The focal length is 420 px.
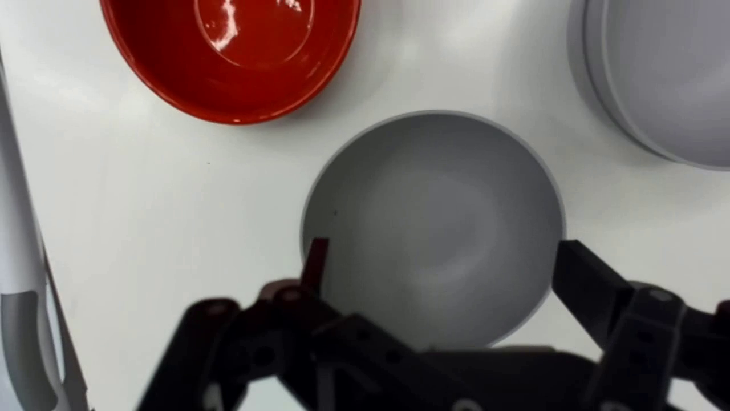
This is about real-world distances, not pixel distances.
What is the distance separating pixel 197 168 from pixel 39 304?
193 millimetres

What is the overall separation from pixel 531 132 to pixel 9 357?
0.468 metres

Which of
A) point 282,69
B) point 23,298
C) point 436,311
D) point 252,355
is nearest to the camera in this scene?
point 252,355

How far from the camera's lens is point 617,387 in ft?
0.243

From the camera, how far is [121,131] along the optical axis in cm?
33.4

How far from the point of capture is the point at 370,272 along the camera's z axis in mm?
339

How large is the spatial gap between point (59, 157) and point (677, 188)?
490mm

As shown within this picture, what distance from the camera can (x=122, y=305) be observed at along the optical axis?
1.230ft

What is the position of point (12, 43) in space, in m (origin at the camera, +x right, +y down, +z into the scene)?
(-0.272, -0.125, 0.322)

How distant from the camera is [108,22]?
26.2cm

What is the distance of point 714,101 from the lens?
11.12 inches

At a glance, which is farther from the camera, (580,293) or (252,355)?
(580,293)

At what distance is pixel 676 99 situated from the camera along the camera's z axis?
0.953 feet

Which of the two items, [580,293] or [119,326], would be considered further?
[119,326]

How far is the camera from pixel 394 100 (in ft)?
1.033

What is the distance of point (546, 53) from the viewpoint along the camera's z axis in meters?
0.300

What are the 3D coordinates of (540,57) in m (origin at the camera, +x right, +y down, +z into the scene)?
(0.124, -0.107, 0.301)

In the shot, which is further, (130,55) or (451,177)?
(451,177)

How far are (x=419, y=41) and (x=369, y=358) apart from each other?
26.8 centimetres

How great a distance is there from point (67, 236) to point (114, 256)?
0.138 feet

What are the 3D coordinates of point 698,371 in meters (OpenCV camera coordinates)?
(0.091, 0.045, 0.115)

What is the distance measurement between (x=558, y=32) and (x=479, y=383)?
0.941 ft

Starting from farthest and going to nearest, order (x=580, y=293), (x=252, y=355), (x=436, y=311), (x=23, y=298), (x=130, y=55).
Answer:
(x=23, y=298), (x=436, y=311), (x=130, y=55), (x=580, y=293), (x=252, y=355)
